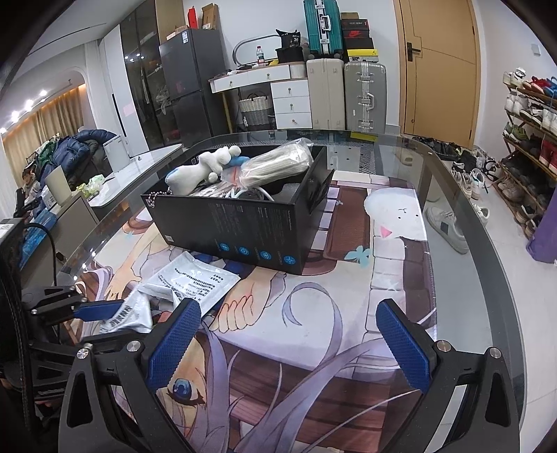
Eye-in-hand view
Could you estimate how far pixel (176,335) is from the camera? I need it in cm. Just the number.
7.9
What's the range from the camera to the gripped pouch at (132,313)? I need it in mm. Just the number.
139
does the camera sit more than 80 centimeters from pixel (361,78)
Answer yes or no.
yes
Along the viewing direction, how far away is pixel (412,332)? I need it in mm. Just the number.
73
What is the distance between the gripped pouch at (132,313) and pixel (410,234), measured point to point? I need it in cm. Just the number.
28.4
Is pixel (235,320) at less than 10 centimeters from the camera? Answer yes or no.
no
